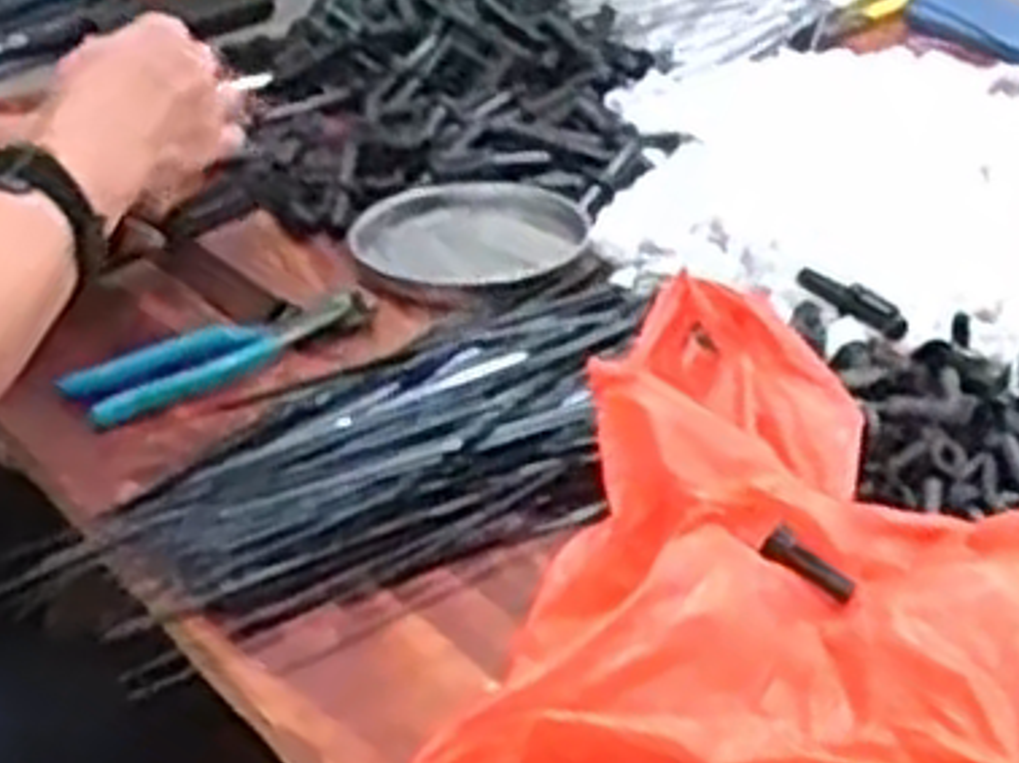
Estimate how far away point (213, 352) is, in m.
0.895
